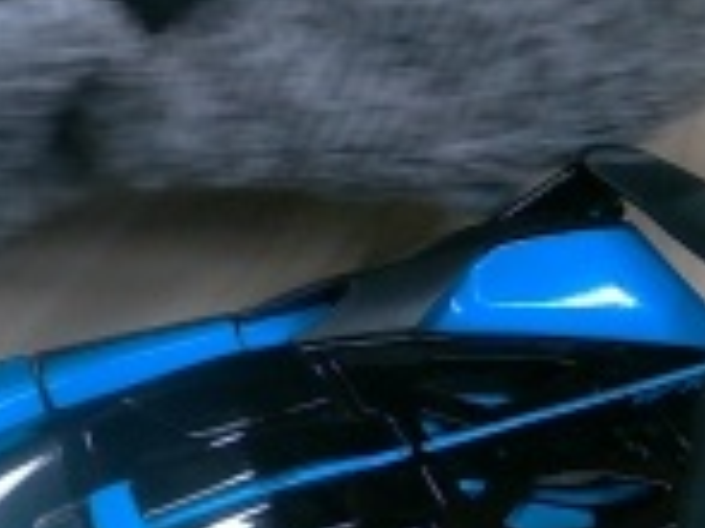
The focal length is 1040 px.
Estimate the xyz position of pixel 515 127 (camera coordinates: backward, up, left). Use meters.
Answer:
(-0.145, 0.017, -0.020)

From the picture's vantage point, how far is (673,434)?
115 millimetres

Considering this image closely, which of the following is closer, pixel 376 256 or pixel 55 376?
pixel 55 376

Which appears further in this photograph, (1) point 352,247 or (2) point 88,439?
(1) point 352,247

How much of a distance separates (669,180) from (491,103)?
2.4 cm

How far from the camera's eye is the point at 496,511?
100 millimetres

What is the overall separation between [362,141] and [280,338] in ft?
0.106

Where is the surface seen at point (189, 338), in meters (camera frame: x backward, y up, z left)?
(-0.117, -0.008, 0.018)

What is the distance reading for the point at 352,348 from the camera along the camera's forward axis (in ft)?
0.378

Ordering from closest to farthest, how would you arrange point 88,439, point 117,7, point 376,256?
point 88,439 < point 117,7 < point 376,256

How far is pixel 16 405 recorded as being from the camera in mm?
107

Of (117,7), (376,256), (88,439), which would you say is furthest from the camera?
(376,256)

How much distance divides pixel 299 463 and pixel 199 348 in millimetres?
24

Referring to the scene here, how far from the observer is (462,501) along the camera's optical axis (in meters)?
0.099

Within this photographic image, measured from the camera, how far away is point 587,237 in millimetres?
136

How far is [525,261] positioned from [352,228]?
0.047 meters

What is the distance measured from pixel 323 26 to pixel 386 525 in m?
0.065

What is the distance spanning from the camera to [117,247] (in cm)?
16.0

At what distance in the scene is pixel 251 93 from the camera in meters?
0.130

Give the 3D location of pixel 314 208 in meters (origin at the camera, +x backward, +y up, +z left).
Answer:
(-0.176, 0.009, 0.007)

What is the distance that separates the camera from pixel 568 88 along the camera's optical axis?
0.144 m

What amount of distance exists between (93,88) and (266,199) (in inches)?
2.14

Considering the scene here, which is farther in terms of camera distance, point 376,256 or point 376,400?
point 376,256
